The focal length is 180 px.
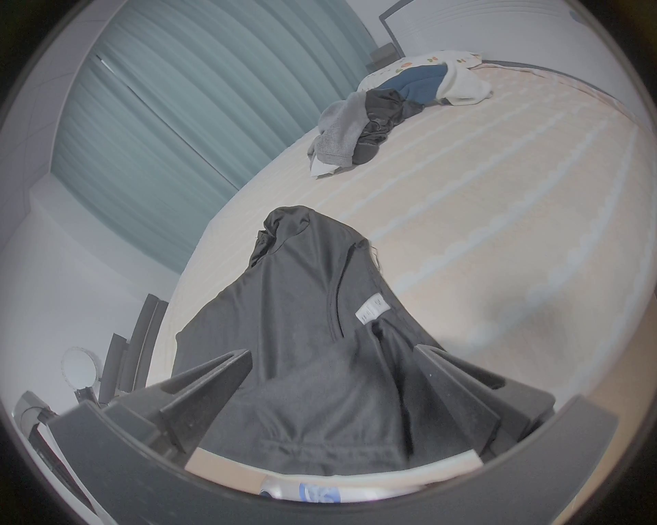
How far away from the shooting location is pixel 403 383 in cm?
10.9

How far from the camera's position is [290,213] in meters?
0.36

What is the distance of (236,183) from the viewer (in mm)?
1483

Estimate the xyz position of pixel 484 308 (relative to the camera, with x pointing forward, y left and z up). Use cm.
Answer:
(10.8, -12.2, -3.6)

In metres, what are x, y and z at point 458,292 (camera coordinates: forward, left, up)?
(0.128, -0.110, -0.026)

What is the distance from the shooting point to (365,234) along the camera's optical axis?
0.23 m

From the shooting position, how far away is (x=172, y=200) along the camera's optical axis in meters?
1.46

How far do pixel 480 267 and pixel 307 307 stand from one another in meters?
0.19

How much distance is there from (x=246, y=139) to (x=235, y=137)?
9.3 cm

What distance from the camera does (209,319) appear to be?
0.35 m

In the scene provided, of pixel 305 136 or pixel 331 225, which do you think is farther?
pixel 305 136

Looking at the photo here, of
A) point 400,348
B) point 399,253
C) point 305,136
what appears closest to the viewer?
point 400,348

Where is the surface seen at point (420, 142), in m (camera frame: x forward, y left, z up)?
(0.269, -0.173, 0.225)

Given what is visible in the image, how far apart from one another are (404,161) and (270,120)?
146.0 cm

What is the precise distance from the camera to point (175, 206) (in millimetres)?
1517

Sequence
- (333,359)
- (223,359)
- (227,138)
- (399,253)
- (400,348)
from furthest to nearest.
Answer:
(227,138)
(399,253)
(333,359)
(400,348)
(223,359)

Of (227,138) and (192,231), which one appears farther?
(192,231)

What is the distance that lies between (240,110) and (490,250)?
174.6 cm

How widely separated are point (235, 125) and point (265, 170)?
0.62 meters

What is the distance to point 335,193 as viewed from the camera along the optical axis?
32.8 centimetres

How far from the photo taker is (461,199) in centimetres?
16.8

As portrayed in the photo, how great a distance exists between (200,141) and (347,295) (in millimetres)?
1848
